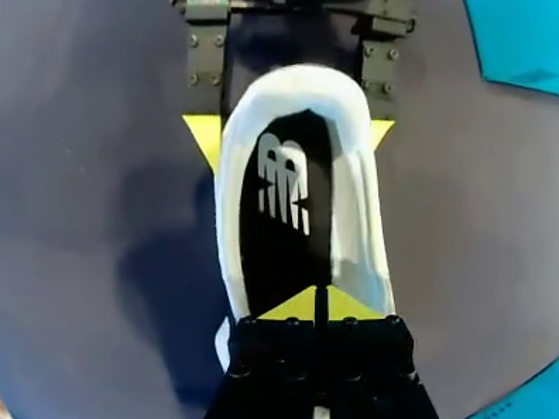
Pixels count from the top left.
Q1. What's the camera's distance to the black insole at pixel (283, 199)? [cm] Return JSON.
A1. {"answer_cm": 16.8}

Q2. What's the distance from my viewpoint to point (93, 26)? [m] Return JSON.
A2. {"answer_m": 0.177}

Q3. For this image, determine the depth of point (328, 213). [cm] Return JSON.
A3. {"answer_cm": 17.2}

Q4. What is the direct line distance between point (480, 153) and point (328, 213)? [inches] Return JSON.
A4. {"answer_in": 6.4}

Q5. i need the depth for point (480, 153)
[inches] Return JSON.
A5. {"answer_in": 8.5}

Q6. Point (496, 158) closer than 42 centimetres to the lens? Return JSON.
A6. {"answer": true}

